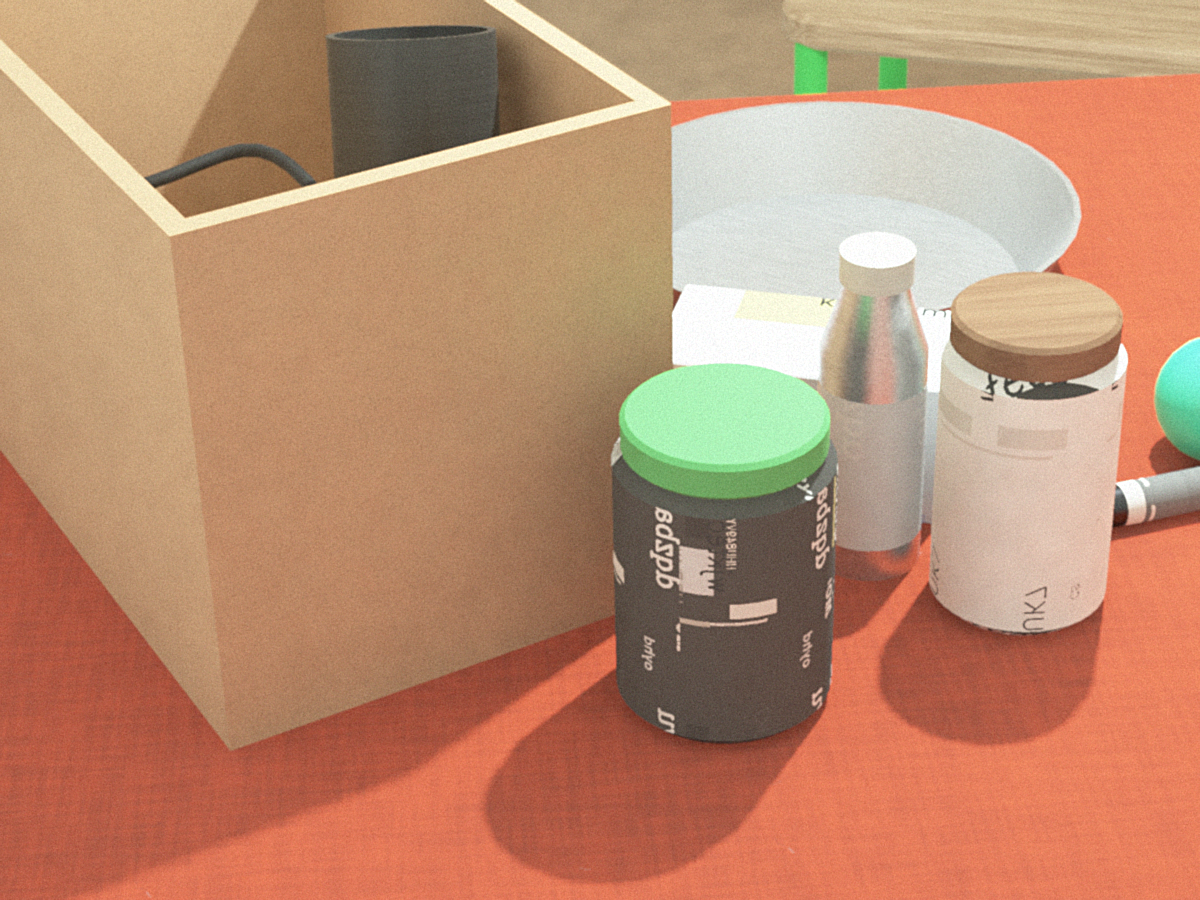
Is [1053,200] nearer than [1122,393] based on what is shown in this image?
No

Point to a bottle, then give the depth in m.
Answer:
(876,407), 1.060 m

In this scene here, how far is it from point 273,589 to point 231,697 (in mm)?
47

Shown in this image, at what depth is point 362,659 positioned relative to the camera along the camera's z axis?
102.8 cm

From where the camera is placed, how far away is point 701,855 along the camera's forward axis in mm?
957

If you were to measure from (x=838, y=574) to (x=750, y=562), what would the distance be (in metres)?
0.152

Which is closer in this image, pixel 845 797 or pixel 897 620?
pixel 845 797

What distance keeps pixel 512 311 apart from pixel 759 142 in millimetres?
444

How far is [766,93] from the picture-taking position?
3.190m

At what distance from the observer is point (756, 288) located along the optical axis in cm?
131.8

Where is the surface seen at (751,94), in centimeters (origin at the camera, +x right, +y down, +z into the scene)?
(18.2, -42.7, 318.8)

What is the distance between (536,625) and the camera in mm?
1067

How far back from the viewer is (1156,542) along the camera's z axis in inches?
44.24

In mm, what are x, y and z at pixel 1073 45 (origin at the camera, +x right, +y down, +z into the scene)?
(382, -326, 2139)

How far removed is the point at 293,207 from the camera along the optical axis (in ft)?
3.019

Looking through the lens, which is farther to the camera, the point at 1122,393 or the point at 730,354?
the point at 730,354

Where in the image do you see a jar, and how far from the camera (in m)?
[1027,452], 1.017 m

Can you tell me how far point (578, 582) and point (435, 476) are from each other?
0.093 metres

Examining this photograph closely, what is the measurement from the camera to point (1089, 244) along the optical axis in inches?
53.52
